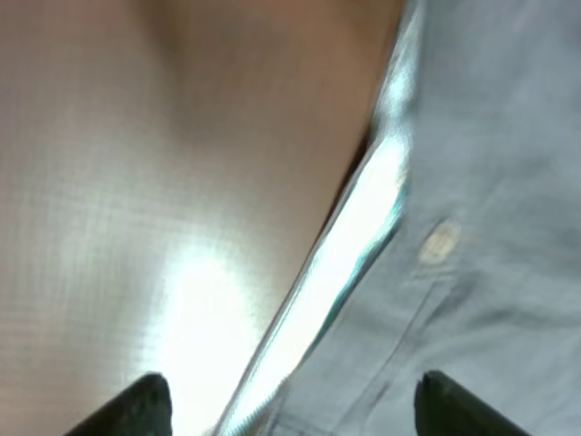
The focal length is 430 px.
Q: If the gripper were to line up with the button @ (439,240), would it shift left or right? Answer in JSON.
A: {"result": "right"}
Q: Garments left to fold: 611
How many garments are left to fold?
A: There are 611 garments left to fold.
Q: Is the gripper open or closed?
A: The gripper is open.
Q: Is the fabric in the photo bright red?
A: No, the fabric is not bright red.
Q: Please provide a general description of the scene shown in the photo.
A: A grey fabric item with a small, pale, button-like round spot lies on the right side of a smooth brown surface. A shiny, silvery strip runs diagonally along the edge of the fabric, and a bright reflection appears on the surface to the left. Two dark fingertips are visible at the bottom edge of the image, which is somewhat blurry.
